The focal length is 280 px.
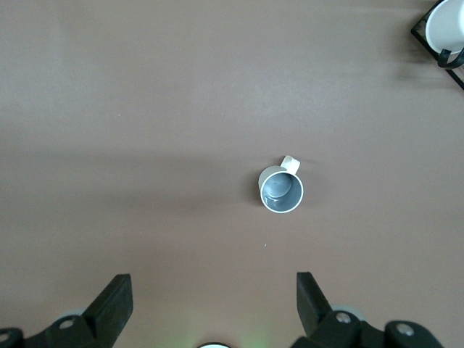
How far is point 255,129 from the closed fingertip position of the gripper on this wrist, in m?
0.474

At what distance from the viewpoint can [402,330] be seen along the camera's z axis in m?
0.094

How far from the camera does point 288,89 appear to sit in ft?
1.933

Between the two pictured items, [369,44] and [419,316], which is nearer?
[369,44]

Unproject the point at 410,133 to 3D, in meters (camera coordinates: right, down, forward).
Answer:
(0.381, -0.091, 0.601)

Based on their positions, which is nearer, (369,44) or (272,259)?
(369,44)

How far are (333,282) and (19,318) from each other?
2.598ft

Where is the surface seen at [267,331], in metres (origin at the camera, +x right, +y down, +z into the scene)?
(0.084, 0.395, 0.703)

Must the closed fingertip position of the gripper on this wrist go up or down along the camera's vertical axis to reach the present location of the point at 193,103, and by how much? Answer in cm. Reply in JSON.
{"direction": "up", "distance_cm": 21.1}

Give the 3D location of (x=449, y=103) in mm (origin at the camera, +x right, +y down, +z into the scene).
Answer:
(455, -150, 588)

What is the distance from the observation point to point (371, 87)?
584 mm

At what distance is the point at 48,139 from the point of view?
617 millimetres

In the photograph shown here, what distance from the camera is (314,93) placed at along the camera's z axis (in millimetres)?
589

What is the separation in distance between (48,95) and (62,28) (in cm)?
14.2

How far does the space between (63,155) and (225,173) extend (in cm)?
36.5

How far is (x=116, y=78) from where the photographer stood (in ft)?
1.938

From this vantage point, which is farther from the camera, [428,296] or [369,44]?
[428,296]

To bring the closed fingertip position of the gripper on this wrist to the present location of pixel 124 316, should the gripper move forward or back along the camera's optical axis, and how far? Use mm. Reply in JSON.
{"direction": "back", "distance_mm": 24}

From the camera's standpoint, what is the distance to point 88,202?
64.4 cm

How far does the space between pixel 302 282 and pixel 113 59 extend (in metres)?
0.607

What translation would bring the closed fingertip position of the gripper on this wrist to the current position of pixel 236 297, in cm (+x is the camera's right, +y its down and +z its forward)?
(1.8, 24.1, 52.2)

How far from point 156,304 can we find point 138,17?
656 millimetres

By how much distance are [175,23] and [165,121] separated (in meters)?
0.199

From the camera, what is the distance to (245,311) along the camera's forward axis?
0.693 metres

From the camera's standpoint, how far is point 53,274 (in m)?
0.682
